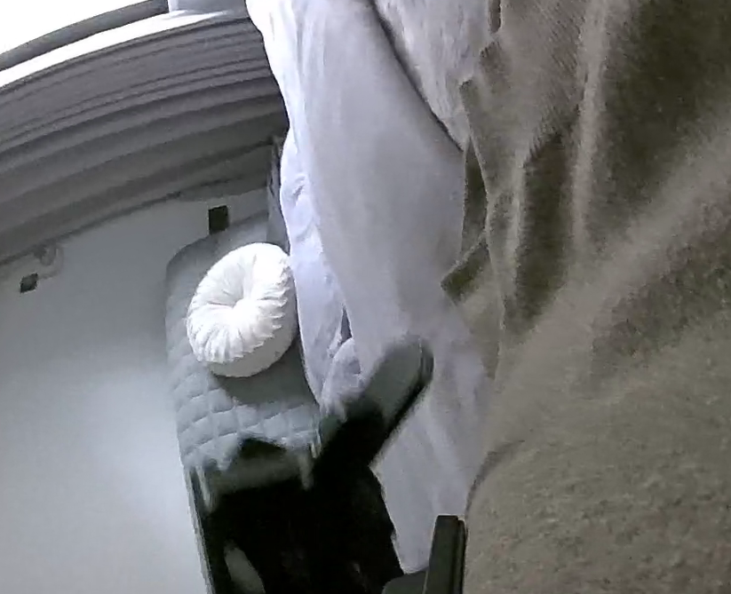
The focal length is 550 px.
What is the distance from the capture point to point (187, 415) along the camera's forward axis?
4.833 ft

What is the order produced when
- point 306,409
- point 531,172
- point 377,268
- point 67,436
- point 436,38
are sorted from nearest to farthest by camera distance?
1. point 531,172
2. point 436,38
3. point 377,268
4. point 306,409
5. point 67,436

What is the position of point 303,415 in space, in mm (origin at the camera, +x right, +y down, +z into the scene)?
(-165, 301, 1389)

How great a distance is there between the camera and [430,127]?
0.322m

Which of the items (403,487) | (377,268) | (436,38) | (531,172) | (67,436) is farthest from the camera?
(67,436)

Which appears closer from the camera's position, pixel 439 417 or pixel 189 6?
pixel 439 417

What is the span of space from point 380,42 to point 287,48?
423 mm

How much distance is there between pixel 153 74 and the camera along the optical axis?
5.604 ft

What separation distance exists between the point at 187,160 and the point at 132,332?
70.8 cm

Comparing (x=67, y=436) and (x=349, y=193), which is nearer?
(x=349, y=193)

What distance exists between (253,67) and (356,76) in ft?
5.268

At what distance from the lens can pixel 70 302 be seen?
198.6 cm

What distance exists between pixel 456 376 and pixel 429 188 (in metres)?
0.114

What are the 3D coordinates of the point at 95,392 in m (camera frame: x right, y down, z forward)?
(-0.987, 0.293, 1.784)

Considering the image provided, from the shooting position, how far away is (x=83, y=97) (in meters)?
1.655

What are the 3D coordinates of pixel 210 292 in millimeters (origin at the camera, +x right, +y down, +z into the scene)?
(-446, -24, 1535)

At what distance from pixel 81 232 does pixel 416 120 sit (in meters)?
2.238

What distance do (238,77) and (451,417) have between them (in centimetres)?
183.7

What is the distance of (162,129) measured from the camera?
1.927 meters

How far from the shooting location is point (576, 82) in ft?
0.544

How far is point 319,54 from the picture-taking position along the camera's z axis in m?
0.550

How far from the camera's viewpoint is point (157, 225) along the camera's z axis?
2.175 metres

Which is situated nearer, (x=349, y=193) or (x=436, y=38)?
(x=436, y=38)
